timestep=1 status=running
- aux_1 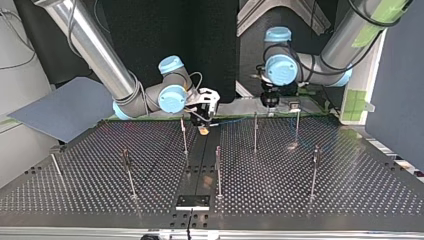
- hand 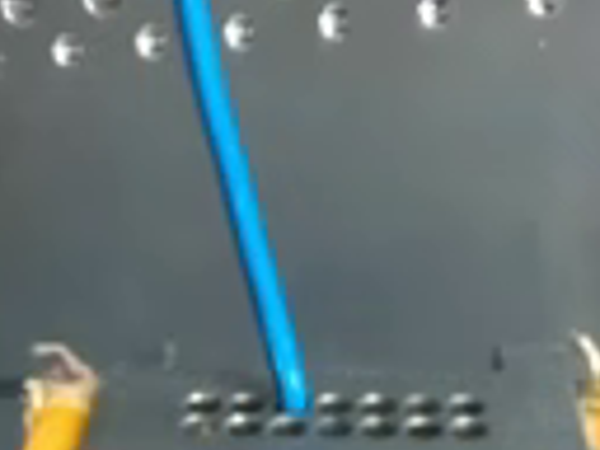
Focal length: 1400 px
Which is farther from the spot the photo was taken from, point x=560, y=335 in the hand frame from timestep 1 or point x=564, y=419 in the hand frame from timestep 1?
point x=560, y=335 in the hand frame from timestep 1

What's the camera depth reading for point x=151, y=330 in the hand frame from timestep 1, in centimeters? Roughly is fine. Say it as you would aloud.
twenty-nine centimetres

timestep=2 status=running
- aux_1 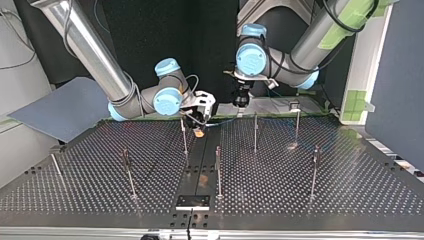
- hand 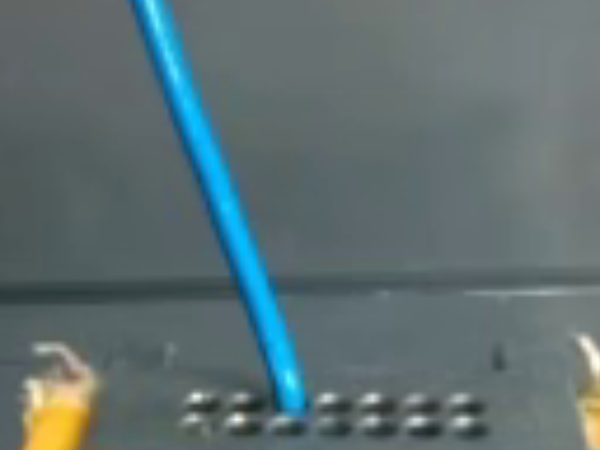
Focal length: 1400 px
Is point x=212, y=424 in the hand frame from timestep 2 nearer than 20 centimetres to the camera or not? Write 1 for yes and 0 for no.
1

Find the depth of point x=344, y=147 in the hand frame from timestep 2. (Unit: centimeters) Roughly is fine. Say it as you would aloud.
twenty-five centimetres

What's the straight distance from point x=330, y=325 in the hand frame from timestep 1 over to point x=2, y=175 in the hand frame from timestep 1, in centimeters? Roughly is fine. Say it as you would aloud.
eight centimetres

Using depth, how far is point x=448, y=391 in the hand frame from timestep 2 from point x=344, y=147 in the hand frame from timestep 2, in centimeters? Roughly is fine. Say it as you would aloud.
fourteen centimetres

